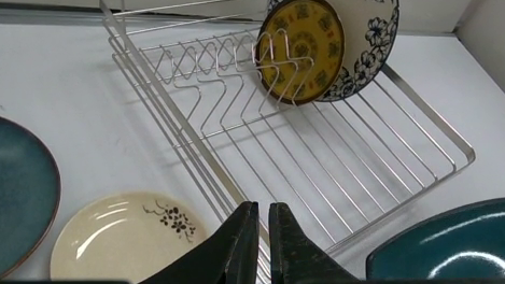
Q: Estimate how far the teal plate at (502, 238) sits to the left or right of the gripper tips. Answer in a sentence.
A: The lateral move that lines the hand up with the teal plate at (502, 238) is 19.3 centimeters to the right.
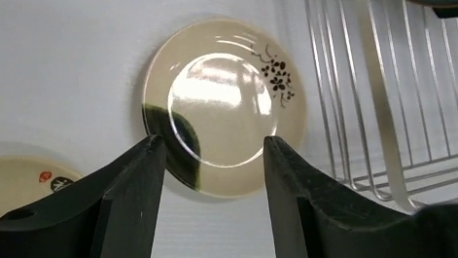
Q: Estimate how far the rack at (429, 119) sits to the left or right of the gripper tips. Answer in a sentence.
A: The lateral move that lines the hand up with the rack at (429, 119) is 24.0 centimeters to the right.
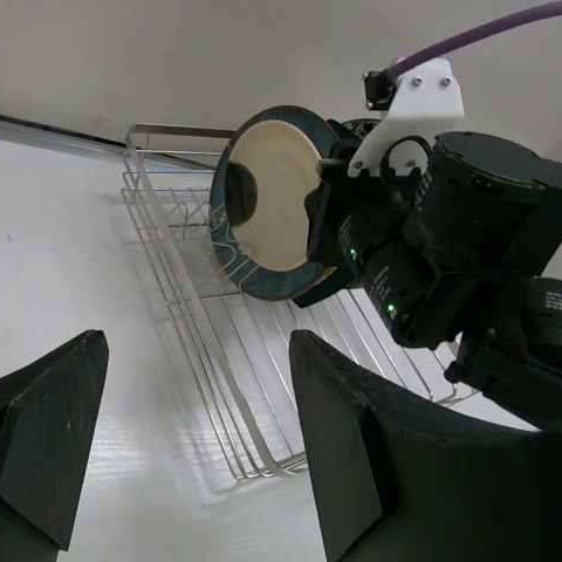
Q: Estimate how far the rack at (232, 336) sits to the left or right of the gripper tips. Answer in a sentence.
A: The lateral move that lines the hand up with the rack at (232, 336) is 2.8 centimeters to the right.
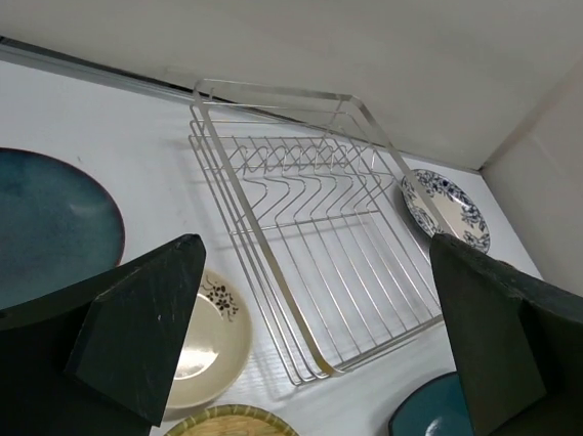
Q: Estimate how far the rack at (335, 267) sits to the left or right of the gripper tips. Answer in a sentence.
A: The lateral move that lines the hand up with the rack at (335, 267) is 1.3 centimeters to the right.
